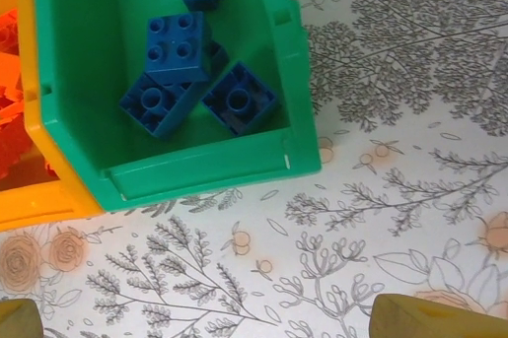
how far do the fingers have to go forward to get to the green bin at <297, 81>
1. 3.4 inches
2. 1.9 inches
1. 3.4 inches
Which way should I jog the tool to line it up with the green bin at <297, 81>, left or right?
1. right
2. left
1. right
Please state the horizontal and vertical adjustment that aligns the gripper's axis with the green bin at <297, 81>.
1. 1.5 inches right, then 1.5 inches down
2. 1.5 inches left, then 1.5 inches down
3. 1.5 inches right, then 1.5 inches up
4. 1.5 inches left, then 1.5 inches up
3. 1.5 inches right, then 1.5 inches up
